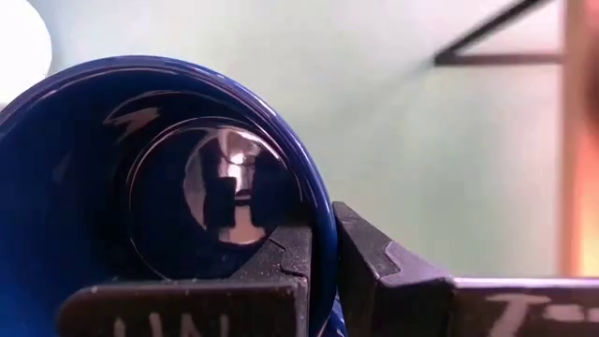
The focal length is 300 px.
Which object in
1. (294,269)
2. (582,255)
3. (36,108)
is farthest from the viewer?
(582,255)

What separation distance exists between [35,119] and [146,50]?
0.759ft

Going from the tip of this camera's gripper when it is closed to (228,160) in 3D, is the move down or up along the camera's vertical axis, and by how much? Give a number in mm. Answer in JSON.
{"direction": "up", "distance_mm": 22}

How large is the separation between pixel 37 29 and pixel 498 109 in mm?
457

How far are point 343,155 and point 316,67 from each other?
0.091 metres

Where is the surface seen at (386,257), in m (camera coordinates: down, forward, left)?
(0.019, 0.066, -0.019)

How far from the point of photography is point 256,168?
4.91 inches

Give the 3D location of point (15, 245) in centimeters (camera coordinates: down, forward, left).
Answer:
(2.5, 10.0, 9.5)

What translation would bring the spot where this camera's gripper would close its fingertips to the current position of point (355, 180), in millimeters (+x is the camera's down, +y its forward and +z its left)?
(-8, 202, -46)

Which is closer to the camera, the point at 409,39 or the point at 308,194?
the point at 308,194

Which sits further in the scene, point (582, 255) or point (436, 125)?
point (436, 125)

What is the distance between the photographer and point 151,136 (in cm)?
12.2

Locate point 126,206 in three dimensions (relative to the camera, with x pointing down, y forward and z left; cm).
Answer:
(1.6, 12.9, 7.4)

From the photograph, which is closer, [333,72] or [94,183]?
[94,183]

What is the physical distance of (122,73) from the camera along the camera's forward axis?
8.4cm

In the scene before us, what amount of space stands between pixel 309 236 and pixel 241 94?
0.134ft

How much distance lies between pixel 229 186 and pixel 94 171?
0.052 m

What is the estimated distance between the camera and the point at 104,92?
93 mm

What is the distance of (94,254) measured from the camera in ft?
0.397

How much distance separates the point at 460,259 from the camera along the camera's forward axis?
0.325m

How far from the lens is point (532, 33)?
312 mm

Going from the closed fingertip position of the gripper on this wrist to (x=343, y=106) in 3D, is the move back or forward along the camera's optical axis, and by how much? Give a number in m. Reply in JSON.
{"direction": "forward", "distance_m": 0.195}

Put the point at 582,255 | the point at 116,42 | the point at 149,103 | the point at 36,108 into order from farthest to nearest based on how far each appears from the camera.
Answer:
the point at 116,42
the point at 582,255
the point at 149,103
the point at 36,108

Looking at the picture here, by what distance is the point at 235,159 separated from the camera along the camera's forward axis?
125 mm

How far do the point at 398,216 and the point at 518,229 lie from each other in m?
0.137

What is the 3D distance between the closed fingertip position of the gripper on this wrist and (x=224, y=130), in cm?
5.5

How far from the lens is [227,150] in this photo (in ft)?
0.408
